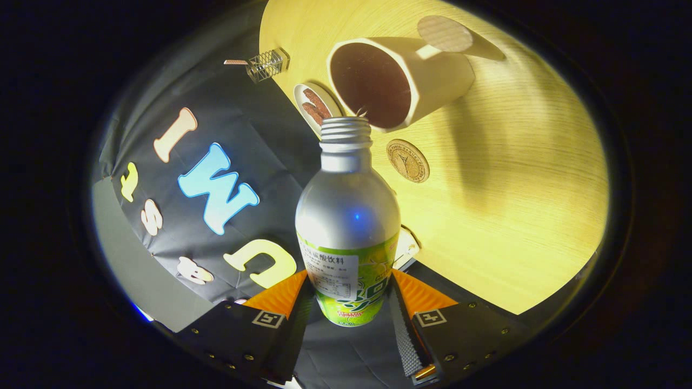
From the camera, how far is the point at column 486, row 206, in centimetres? Around 21.0 cm.
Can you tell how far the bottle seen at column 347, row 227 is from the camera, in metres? The camera is 0.082 m from the bottle seen at column 347, row 227.
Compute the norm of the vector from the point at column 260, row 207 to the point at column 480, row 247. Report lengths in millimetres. Approximately 754 mm.
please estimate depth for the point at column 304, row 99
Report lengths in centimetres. The point at column 304, row 99 sits about 39.8 cm away.
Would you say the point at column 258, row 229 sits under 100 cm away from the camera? yes
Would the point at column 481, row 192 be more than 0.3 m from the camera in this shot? no
